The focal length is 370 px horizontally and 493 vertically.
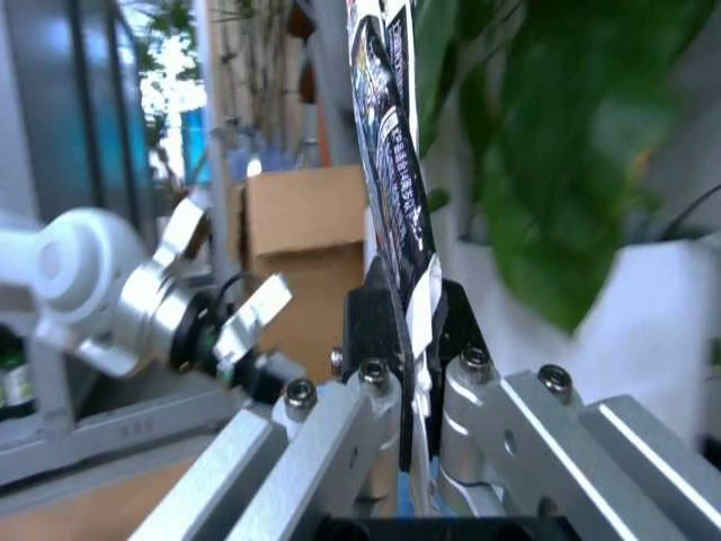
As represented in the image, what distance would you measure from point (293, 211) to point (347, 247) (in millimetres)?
179

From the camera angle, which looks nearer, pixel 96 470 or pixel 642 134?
pixel 642 134

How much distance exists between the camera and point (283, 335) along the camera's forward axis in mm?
1038

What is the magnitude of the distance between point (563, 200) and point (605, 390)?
22.1cm

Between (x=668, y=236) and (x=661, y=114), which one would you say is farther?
(x=668, y=236)

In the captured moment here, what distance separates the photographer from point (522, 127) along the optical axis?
0.450 m

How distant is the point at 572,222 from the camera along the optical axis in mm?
402

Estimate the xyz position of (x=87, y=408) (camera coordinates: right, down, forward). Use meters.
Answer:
(-0.761, 0.282, 1.011)

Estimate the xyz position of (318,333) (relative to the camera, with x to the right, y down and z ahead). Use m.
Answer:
(-0.117, 0.129, 1.072)

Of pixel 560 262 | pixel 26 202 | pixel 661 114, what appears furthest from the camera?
pixel 26 202

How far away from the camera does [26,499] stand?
89.5cm

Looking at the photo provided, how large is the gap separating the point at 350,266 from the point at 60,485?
868 millimetres

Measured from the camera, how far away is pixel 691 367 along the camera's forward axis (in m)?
0.475

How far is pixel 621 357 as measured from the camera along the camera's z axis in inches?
18.67

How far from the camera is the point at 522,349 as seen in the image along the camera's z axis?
1.816ft

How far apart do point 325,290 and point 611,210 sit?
2.599 ft

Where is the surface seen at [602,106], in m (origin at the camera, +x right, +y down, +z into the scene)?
(0.244, -0.126, 0.362)

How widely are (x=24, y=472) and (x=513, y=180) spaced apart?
1202 millimetres

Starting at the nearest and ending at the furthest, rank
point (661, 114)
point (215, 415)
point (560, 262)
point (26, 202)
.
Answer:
point (661, 114), point (560, 262), point (26, 202), point (215, 415)

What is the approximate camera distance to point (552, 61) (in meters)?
0.420

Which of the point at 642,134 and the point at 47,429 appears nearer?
the point at 642,134

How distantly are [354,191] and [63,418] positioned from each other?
868 millimetres

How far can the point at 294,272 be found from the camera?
1.024 metres
